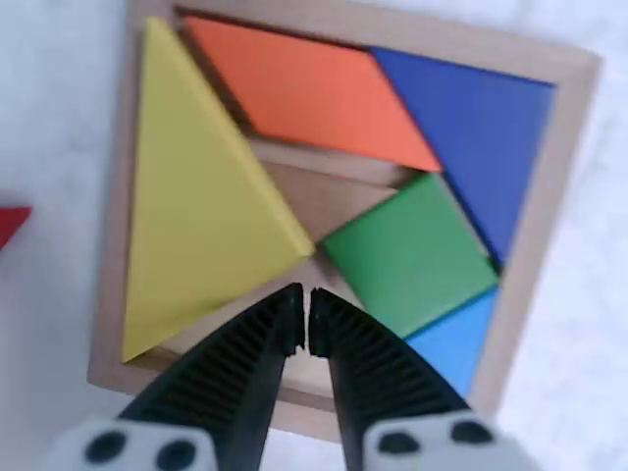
[request] To bring the green square to the middle of the view, should the image content be dragged right or left?
(1) left
(2) right
[reply] 1
[request] Taking min over x of the image's centre point and the green square, which would be picked, the object or the centre?
(1) the centre
(2) the object
[reply] 1
[request] Sweeping the blue triangle near 481,118 away from the yellow triangle near 217,233 means moving it which way in the image, left or right?
(1) left
(2) right
[reply] 2
[request] To bring the blue triangle near 481,118 into the middle of the view after focusing on the yellow triangle near 217,233, should I tell the operator to pan right or left?
(1) right
(2) left
[reply] 1
[request] Reading the image line by line, starting at the top like a page of text, which of the green square or the blue triangle near 481,118 comes earlier?
(1) the green square
(2) the blue triangle
[reply] 2
